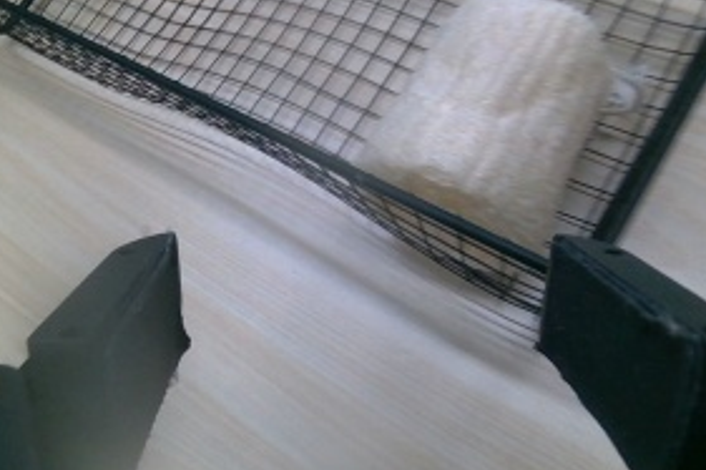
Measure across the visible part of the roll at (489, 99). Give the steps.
Real span ≈ 5.8 cm
Edges: (419, 66), (585, 145)
Apparent span = √((585 - 419)² + (145 - 66)²) = 184 px
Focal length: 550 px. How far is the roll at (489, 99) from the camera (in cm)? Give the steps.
Distance from the camera = focal length × real span / apparent span = 550 × 5.8 / 184 = 17.3 cm
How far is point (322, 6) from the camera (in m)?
0.275
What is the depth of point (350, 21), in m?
0.266
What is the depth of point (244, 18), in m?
0.291
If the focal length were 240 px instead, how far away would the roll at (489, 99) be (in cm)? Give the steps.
Distance from the camera = focal length × real span / apparent span = 240 × 5.8 / 184 = 7.6 cm
